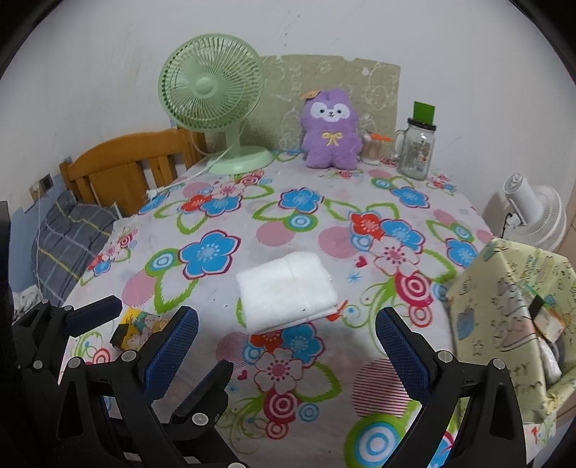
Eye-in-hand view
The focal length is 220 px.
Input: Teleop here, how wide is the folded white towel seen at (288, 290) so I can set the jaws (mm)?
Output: About 89 mm across.
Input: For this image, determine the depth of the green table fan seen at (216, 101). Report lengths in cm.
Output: The camera is 33.5 cm from the green table fan seen at (216, 101).
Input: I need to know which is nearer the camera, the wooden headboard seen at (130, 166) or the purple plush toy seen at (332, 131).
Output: The purple plush toy, it seems.
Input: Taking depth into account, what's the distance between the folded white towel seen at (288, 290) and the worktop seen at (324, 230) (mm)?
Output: Straight line: 129 mm.
